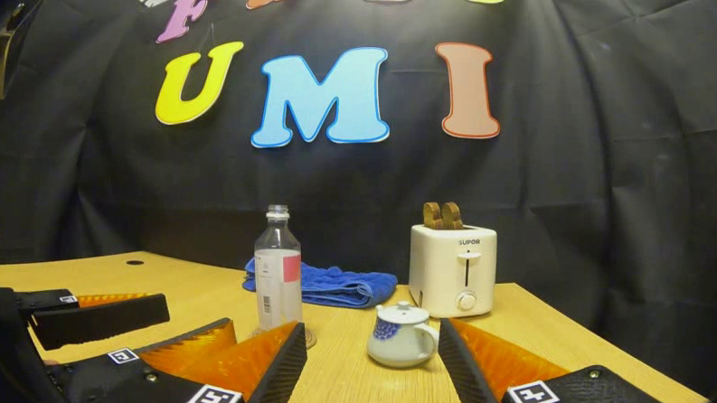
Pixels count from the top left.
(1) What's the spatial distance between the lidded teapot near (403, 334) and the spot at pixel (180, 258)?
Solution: About 69.7 centimetres.
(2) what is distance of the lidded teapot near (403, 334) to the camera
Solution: About 28.4 centimetres.
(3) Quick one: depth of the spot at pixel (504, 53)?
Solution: About 66.5 centimetres.
